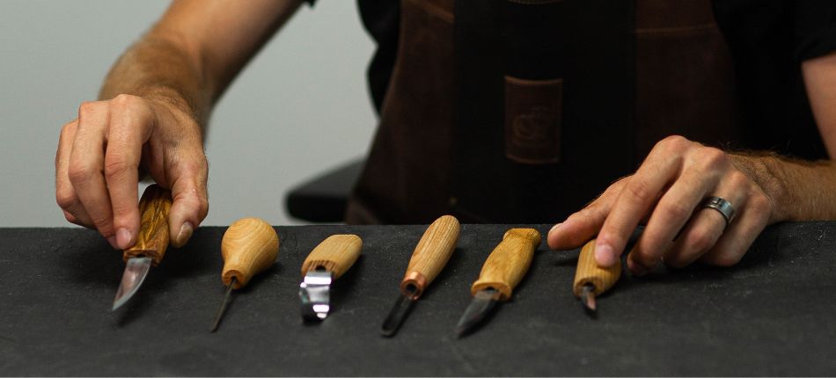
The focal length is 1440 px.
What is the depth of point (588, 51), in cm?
143.9
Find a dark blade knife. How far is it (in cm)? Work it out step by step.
Pixel: (499, 276)
Edge pixels: (458, 336), (531, 228)
Apparent size = √((531 - 458)² + (336 - 228)²) = 130 px
True size ≈ 9.2 cm
Distance from the camera = focal length × true size / apparent size = 1440 × 9.2 / 130 = 101.9 cm
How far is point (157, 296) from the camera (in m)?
1.049
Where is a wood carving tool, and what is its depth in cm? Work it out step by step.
Pixel: (145, 243)
Edge pixels: (114, 309), (164, 189)
Apparent size = √((164 - 114)² + (309 - 189)²) = 130 px
True size ≈ 9.8 cm
Distance from the camera = focal length × true size / apparent size = 1440 × 9.8 / 130 = 108.6 cm
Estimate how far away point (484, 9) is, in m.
1.453
